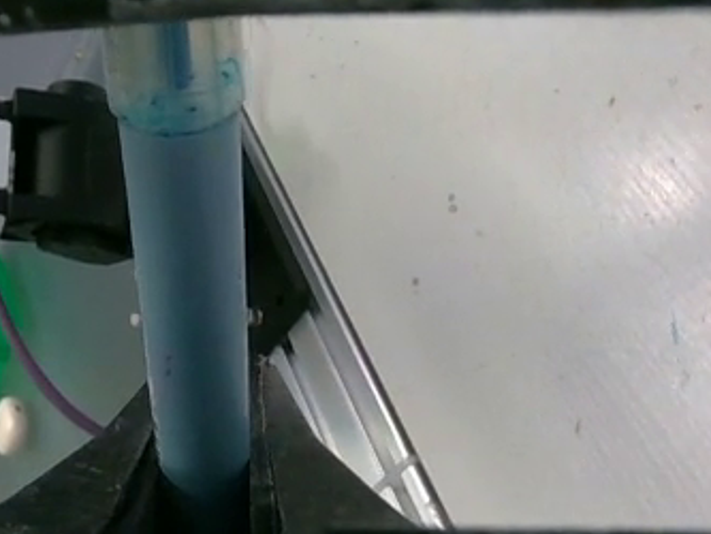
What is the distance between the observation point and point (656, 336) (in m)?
0.316

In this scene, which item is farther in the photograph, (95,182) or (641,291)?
(95,182)

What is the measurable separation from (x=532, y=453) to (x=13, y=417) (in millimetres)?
520

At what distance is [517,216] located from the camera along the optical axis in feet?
1.200

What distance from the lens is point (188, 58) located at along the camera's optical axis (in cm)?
7.1

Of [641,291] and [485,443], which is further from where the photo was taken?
[485,443]

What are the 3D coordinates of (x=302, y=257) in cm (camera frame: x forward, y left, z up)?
(46.7, 3.1, 0.5)

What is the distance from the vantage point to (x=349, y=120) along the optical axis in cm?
45.2

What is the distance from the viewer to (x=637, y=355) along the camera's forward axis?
0.320m

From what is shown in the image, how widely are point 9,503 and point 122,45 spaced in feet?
0.153

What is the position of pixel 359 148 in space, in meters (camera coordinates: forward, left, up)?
(0.444, -0.001, 0.062)

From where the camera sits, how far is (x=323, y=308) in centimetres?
45.0

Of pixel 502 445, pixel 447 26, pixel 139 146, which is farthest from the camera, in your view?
pixel 447 26

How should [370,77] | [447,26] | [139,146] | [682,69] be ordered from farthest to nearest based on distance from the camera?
[370,77] → [447,26] → [682,69] → [139,146]

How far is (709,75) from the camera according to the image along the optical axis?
312 mm

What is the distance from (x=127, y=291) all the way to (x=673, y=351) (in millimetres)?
414

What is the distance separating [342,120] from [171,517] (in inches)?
14.58

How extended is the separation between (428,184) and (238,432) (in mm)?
316

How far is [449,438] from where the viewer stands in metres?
0.380

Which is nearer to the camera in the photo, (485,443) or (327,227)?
(485,443)

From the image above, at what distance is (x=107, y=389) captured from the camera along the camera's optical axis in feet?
2.045

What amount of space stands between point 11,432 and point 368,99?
0.464 metres

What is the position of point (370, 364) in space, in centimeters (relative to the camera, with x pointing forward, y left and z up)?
(42.3, -0.6, -4.9)
